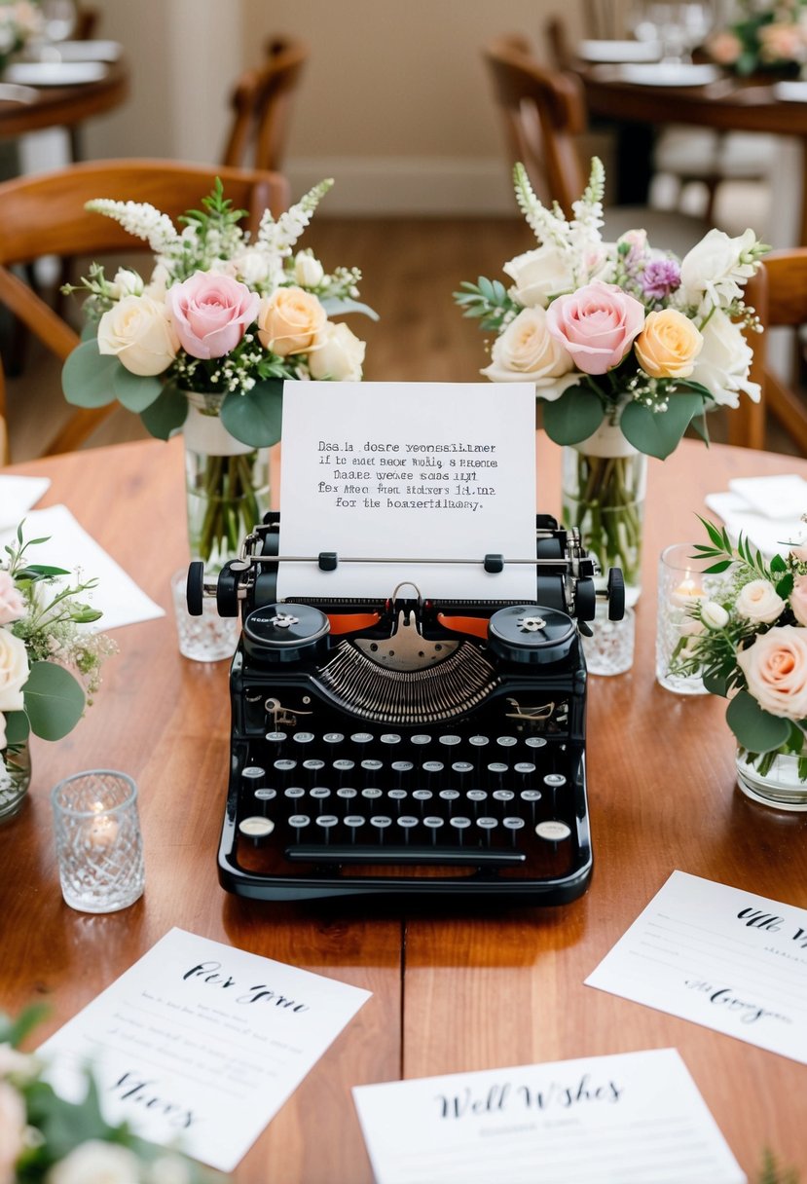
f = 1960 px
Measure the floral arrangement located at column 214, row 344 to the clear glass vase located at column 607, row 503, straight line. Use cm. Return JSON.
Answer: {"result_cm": 38.7}
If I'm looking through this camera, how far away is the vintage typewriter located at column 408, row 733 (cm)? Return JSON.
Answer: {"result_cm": 152.0}
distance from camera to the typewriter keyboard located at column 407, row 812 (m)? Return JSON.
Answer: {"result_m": 1.516}
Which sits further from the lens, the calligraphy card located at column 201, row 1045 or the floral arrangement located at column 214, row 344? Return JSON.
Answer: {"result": "floral arrangement"}
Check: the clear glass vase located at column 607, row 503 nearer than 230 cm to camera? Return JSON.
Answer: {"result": true}
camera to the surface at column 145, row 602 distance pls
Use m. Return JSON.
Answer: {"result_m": 1.851}
